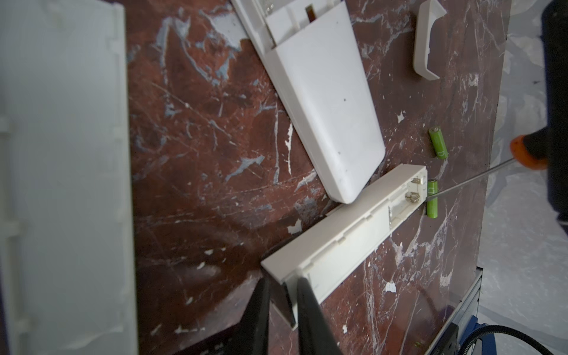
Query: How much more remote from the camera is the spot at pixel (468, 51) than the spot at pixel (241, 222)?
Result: 6.6 inches
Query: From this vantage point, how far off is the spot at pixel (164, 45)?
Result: 2.9 inches
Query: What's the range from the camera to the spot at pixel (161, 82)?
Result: 2.9 inches
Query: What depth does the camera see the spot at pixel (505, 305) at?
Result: 18.4 inches
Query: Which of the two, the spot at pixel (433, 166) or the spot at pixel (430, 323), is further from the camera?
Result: The spot at pixel (430, 323)
